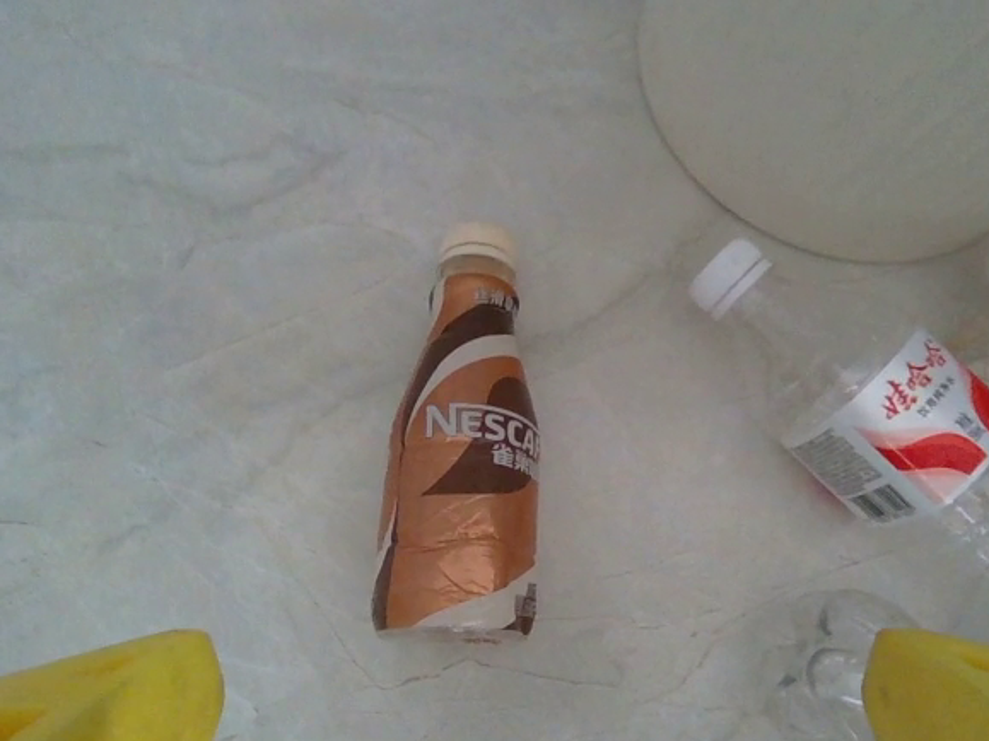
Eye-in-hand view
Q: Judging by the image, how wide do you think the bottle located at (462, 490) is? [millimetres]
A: 52 mm
